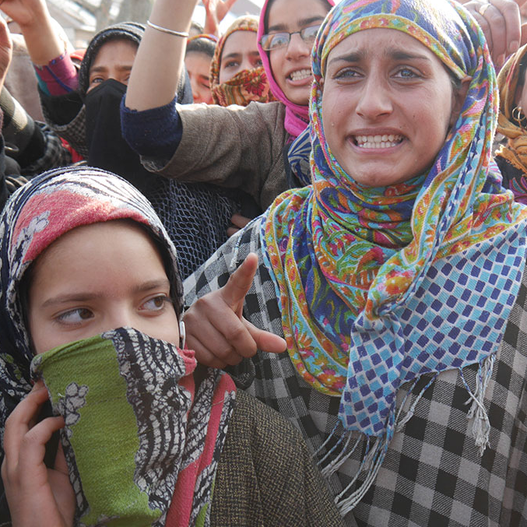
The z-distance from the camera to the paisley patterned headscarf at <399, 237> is 1.10 meters.
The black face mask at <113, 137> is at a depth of 1.38 meters.
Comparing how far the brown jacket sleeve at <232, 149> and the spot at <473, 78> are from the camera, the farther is the brown jacket sleeve at <232, 149>.
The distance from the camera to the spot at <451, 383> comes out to 1.04 meters.
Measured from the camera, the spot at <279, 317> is 1.11 meters away.
